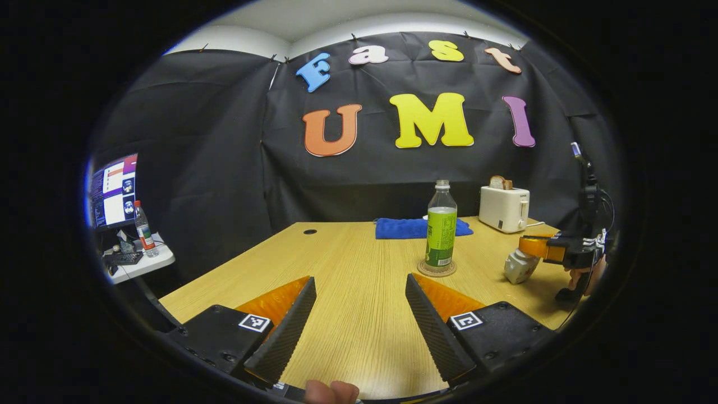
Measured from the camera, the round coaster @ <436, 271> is 31.7 centimetres away.
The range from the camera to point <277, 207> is 83.1 centimetres.
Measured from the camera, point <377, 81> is 65.7 centimetres away.
